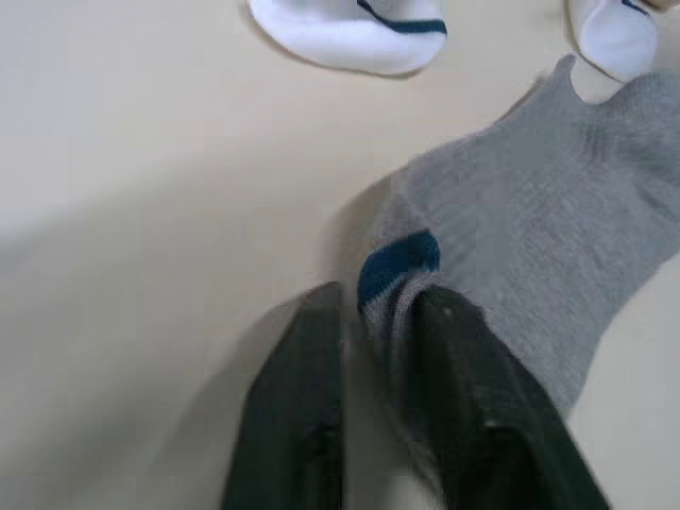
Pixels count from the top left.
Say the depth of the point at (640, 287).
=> approximately 13.9 cm
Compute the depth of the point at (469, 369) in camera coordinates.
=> approximately 6.6 cm
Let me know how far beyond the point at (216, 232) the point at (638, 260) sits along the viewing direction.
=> approximately 4.0 cm
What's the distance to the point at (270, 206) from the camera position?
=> approximately 11.1 cm
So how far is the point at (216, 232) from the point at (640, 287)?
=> approximately 13.7 cm
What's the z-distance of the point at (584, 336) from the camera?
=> approximately 11.8 cm
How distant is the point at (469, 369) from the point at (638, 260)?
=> approximately 11.3 cm
